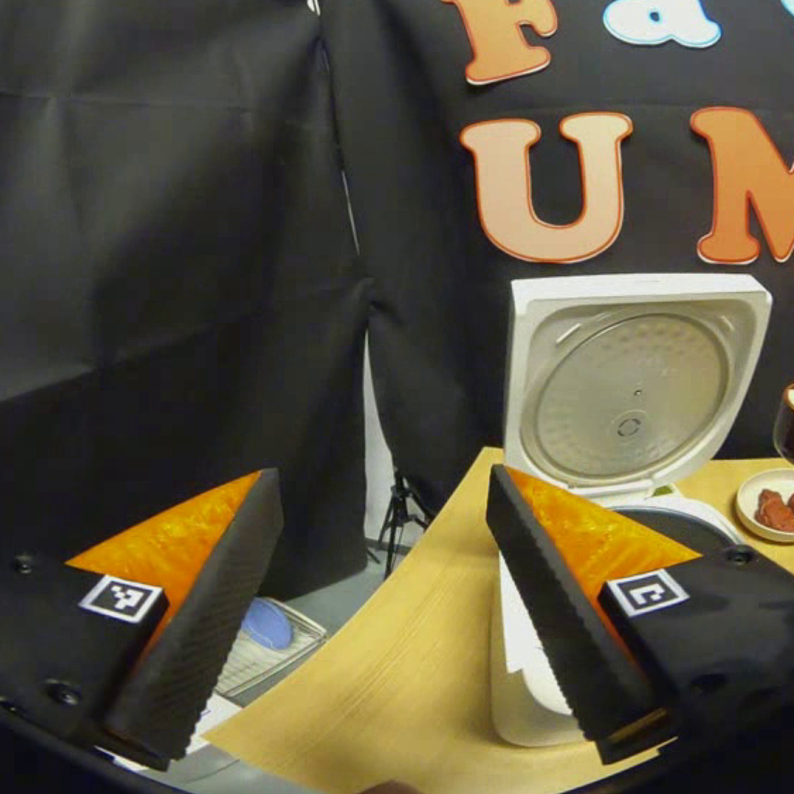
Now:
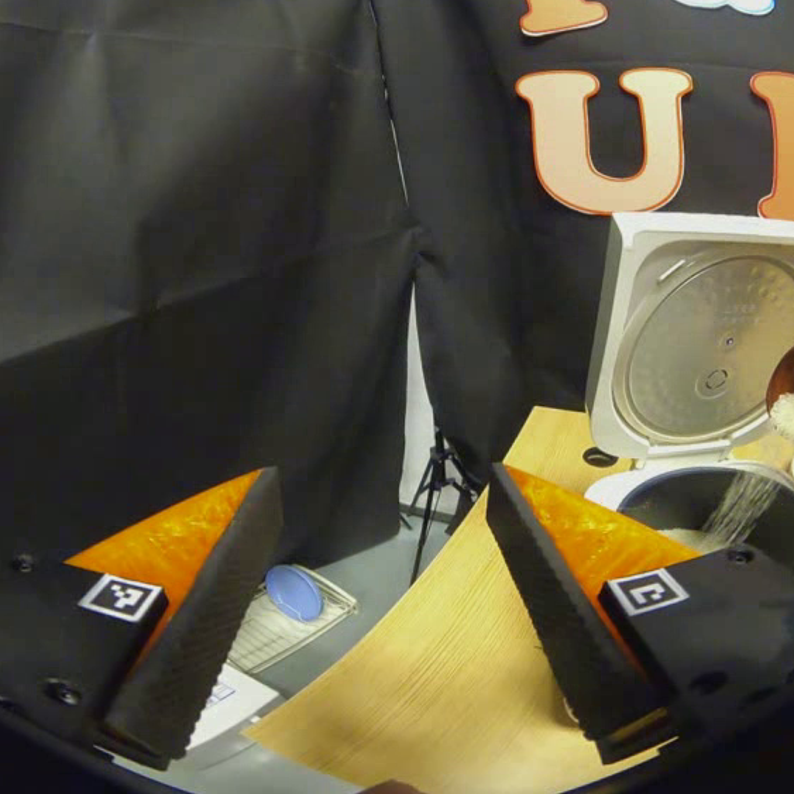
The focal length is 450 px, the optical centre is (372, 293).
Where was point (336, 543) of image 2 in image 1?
[302, 577]
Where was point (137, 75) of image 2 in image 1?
[94, 140]
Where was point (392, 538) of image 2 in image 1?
[361, 571]
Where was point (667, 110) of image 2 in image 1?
[607, 155]
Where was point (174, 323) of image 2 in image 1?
[131, 374]
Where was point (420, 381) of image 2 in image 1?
[377, 423]
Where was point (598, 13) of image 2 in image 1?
[541, 58]
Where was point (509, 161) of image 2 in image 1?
[457, 211]
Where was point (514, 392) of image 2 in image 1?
[469, 433]
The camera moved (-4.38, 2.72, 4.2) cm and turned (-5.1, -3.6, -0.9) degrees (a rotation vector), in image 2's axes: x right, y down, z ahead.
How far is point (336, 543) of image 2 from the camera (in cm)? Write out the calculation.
In image 1: (302, 577)
Lens distortion: too large to triangulate
Estimated depth ≈ 106.4 cm
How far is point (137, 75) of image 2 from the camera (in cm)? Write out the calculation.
In image 1: (94, 140)
Lens distortion: too large to triangulate
Estimated depth ≈ 44.4 cm
